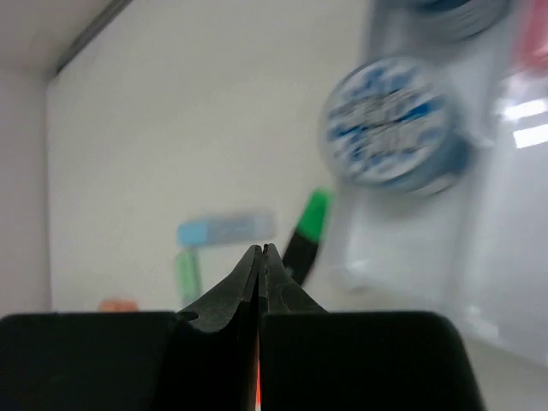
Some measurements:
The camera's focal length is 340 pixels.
The camera is separated from the point at (292,192) by 28.4 cm.
The camera is separated from the point at (262,116) by 30.8 cm.
The camera is separated from the point at (288,253) by 27.1 cm.
The camera is separated from the point at (221,210) by 33.7 cm.
The camera is separated from the point at (399,64) by 16.0 cm.
The camera is separated from the point at (523,60) by 18.8 cm.
The camera is separated from the point at (382,254) by 23.4 cm.
Going straight from the point at (399,64) to the point at (292,192) covers 14.3 cm.
